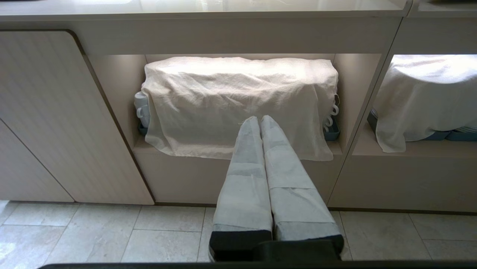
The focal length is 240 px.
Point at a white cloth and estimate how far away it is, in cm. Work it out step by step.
Pixel: (207, 92)
Edge pixels: (149, 106), (331, 109)
Apparent span = √((331 − 149)² + (109 − 106)²) = 182 px
Real span ≈ 67.6 cm
Distance = focal length × real span ÷ apparent span = 240 × 67.6 ÷ 182 = 89.1 cm
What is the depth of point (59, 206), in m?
1.241
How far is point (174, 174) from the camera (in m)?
1.036
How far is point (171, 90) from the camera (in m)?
0.920
